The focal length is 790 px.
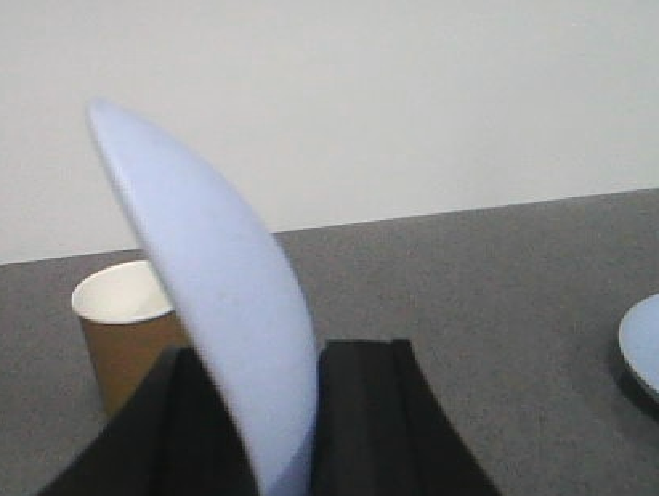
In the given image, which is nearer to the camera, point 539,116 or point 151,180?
point 151,180

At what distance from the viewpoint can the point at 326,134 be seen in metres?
0.931

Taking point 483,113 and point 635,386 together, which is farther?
point 483,113

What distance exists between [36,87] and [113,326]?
432mm

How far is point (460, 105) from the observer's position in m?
0.945

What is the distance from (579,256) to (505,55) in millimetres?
248

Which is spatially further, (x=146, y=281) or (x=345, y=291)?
(x=345, y=291)

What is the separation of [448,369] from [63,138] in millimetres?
498

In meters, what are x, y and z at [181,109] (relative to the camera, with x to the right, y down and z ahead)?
(-0.168, -0.157, 0.889)

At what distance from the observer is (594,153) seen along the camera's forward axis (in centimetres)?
100.2

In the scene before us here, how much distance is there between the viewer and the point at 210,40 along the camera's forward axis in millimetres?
863

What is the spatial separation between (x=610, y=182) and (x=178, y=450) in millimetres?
1006

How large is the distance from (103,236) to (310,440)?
875mm

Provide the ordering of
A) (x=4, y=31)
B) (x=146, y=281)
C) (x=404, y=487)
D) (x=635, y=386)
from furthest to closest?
1. (x=4, y=31)
2. (x=635, y=386)
3. (x=146, y=281)
4. (x=404, y=487)

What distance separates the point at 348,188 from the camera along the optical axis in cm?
96.5

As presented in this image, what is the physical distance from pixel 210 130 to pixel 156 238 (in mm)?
831

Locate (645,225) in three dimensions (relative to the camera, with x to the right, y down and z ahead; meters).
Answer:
(0.360, -0.027, 0.934)

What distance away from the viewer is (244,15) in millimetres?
858

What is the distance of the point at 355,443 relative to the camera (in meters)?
0.094

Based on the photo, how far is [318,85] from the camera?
2.969 ft

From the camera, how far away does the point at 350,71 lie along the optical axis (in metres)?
0.904

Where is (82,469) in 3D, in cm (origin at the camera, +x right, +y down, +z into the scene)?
(-2.6, 2.3, 8.3)

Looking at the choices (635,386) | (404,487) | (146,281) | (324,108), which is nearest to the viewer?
(404,487)
